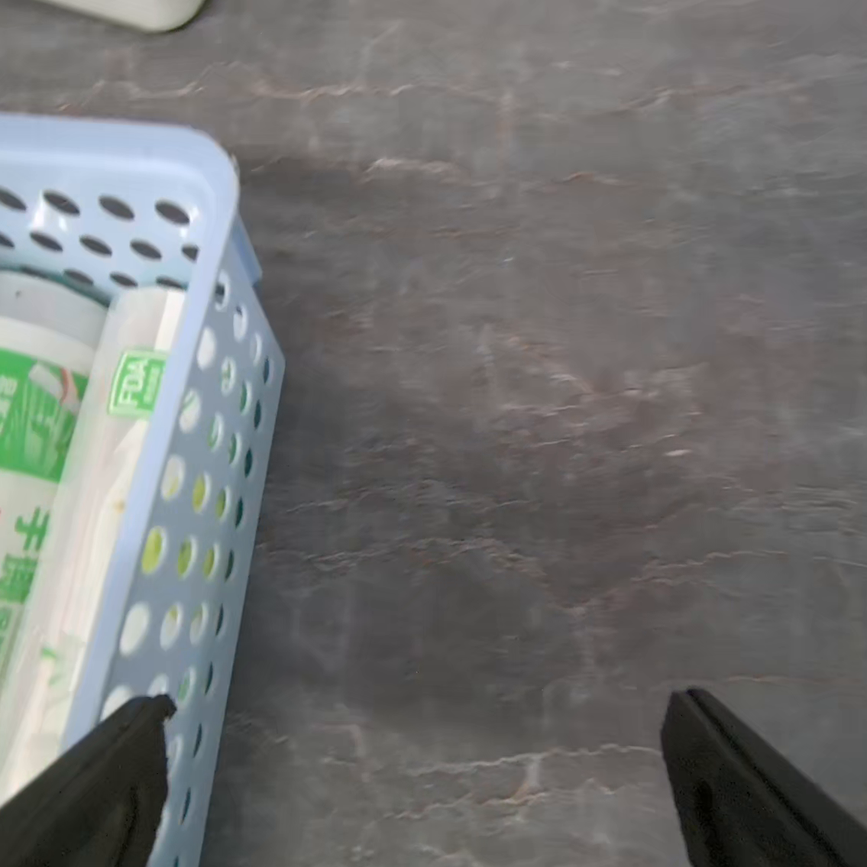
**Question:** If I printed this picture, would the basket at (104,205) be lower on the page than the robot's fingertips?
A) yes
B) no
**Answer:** B

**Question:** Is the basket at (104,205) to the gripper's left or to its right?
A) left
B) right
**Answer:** A

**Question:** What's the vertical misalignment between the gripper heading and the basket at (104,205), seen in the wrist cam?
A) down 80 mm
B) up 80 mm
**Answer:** B

